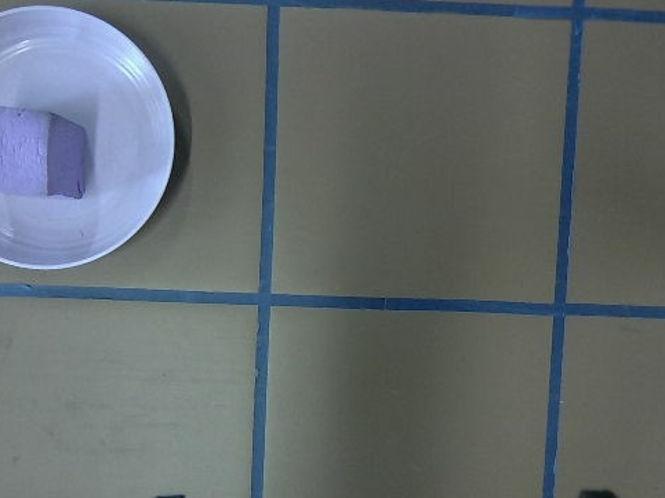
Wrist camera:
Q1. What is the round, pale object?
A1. A plate

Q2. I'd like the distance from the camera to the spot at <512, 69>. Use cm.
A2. 51.8 centimeters

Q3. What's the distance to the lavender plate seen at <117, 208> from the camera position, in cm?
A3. 50.8 centimeters

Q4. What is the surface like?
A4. It is a flat, tan surface.

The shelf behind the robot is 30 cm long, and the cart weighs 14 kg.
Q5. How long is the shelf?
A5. 30 cm

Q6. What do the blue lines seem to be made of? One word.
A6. Tape

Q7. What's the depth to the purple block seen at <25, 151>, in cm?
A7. 45.0 centimeters

